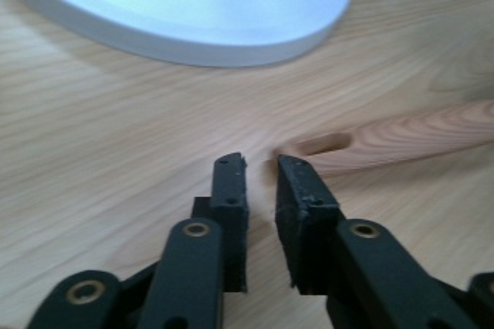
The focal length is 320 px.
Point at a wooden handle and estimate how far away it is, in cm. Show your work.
Position in the image: (410, 137)
Edge pixels: (403, 117), (411, 159)
Size in pixels = √((411 - 403)² + (159 - 117)²) = 43 px
Physical size ≈ 1.7 cm
Depth = focal length · physical size / size in pixels = 320 · 1.7 / 43 = 12.7 cm
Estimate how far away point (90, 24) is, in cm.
12.4
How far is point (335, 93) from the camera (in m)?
0.154
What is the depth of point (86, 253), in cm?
9.2
